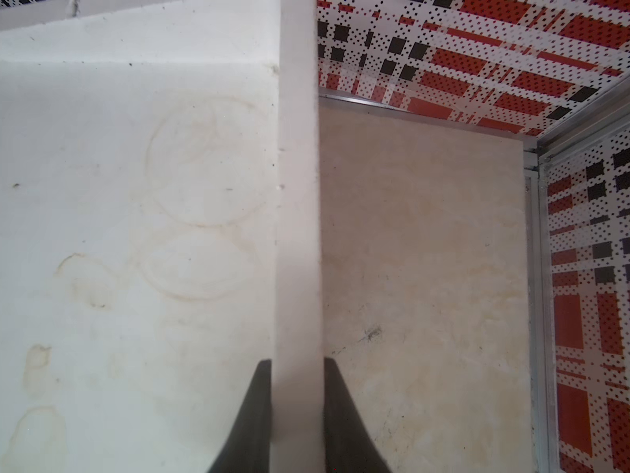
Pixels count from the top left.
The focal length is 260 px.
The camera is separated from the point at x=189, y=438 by 9.7 cm.
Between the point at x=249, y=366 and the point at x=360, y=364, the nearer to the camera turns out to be the point at x=249, y=366.
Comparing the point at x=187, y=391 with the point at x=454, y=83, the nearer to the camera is the point at x=187, y=391.
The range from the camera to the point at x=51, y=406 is 9.6 cm.
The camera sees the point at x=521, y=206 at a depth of 42.8 cm.
